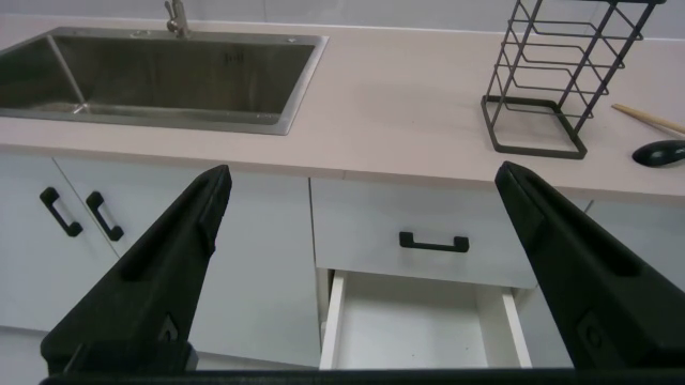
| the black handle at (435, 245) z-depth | 0.511m. |
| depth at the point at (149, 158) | 0.463m. |
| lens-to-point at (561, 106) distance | 0.552m. |
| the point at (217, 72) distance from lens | 0.843m. |
